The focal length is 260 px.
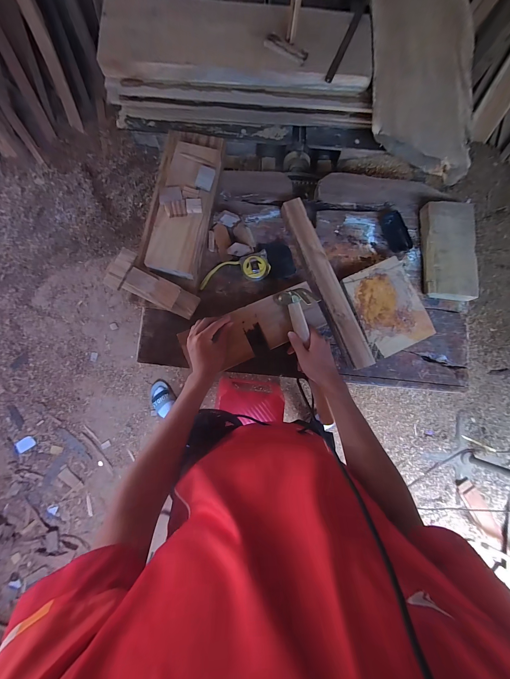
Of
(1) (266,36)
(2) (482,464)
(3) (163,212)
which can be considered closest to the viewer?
(3) (163,212)

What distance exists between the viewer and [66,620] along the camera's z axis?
0.234 meters

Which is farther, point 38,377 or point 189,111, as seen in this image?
point 38,377

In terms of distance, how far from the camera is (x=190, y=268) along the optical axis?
56.5cm

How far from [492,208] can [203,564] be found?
7.953 feet

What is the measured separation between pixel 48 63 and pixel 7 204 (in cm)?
75.5

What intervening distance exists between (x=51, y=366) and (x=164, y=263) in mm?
1238

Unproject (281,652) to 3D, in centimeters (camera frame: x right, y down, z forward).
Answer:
(1.8, 21.8, 18.1)

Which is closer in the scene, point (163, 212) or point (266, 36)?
point (163, 212)

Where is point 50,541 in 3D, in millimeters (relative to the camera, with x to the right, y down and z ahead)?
(-1002, 991, 1267)

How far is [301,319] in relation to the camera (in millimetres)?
560

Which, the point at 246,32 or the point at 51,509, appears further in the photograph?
the point at 51,509

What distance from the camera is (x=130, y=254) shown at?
53.8 cm

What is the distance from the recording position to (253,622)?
19.7 cm

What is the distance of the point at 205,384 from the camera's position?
52.4 cm

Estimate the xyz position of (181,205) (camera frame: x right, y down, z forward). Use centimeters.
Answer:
(-16.3, -29.6, 57.2)

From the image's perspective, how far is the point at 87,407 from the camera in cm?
138.0

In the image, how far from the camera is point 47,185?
4.881 ft

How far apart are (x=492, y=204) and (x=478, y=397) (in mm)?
1293

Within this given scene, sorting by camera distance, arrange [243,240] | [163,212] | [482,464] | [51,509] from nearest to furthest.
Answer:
[163,212] < [243,240] < [51,509] < [482,464]

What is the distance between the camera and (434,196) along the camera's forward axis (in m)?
0.729

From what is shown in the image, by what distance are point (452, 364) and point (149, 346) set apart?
751mm

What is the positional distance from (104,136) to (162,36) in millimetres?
1135
